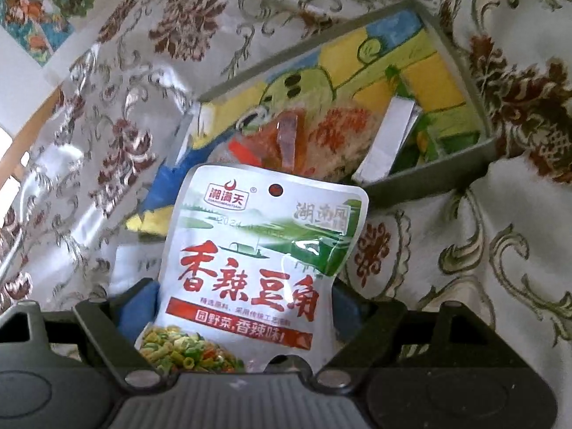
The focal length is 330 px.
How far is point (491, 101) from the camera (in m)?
0.20
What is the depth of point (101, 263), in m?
0.36
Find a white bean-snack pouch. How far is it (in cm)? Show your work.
Location: (257, 261)
Edges: (164, 247), (332, 284)
Size in pixels = sqrt((332 - 164)^2 + (284 - 247)^2) = 172 px
Real size ≈ 7.4 cm
Distance = focal length * real size / size in pixels = 330 * 7.4 / 172 = 14.2 cm
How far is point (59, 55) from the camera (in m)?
1.00
